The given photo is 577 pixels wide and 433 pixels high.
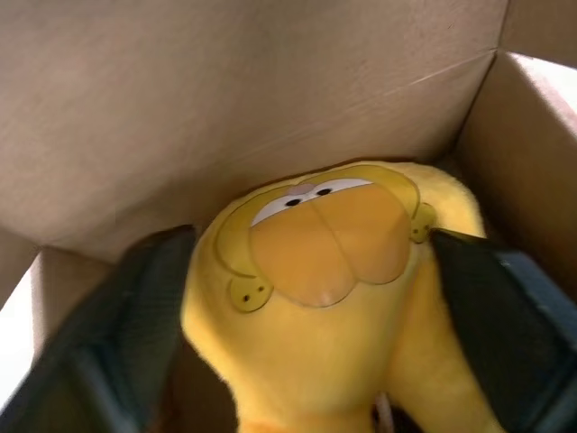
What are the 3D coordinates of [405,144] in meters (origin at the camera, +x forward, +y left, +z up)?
(0.123, -0.041, 0.025)

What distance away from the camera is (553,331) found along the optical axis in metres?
0.060

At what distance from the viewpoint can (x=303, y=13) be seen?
2.75 inches

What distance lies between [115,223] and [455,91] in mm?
111

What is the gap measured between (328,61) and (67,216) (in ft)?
0.275

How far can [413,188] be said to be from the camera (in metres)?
0.103

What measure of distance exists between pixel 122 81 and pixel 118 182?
3.3 cm

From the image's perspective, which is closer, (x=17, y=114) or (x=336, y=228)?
(x=17, y=114)

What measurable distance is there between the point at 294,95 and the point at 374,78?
0.85 inches

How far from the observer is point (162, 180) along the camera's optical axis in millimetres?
101

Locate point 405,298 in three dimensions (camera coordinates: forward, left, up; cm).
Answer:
(9.3, -3.1, -2.1)

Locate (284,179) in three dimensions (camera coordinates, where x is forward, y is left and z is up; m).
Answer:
(0.117, 0.001, 0.012)

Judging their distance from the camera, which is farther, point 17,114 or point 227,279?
point 227,279

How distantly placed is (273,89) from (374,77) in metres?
0.027

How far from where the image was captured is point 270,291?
0.095 metres

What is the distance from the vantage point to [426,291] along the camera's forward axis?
9.3 centimetres

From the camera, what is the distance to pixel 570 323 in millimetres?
60

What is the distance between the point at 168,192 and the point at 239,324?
0.145 feet

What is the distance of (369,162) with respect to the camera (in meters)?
0.118

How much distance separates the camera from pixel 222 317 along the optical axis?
9.6 centimetres
